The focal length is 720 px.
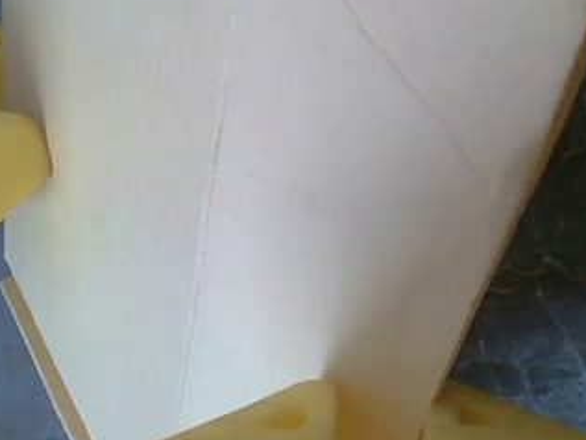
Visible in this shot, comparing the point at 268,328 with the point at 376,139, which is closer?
the point at 376,139

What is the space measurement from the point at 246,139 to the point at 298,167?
0.035 ft

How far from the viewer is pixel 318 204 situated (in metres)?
0.087

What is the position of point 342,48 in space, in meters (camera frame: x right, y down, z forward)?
(0.005, -0.019, 0.077)

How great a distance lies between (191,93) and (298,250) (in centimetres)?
2.9

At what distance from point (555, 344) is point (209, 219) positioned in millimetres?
57

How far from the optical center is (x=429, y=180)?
73 millimetres

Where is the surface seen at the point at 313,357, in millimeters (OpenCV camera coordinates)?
(3, 17, 94)

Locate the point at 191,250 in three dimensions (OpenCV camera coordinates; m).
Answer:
(-0.015, 0.004, 0.115)

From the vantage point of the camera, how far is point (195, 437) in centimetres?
7.9

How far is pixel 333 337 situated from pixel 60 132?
3.47 inches

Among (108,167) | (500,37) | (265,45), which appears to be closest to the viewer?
(500,37)

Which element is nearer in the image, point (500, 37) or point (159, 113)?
point (500, 37)

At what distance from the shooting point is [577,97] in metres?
0.097

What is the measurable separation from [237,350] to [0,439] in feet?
1.509

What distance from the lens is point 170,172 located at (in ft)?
0.377

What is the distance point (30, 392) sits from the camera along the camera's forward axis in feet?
1.364

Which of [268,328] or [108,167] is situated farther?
[108,167]

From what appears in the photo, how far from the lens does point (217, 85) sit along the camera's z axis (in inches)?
3.85

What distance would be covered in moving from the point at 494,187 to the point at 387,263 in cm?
1.8

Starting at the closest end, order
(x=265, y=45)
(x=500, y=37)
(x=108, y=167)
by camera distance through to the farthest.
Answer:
(x=500, y=37)
(x=265, y=45)
(x=108, y=167)

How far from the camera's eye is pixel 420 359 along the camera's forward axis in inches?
3.15

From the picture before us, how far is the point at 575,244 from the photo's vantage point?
0.104 m
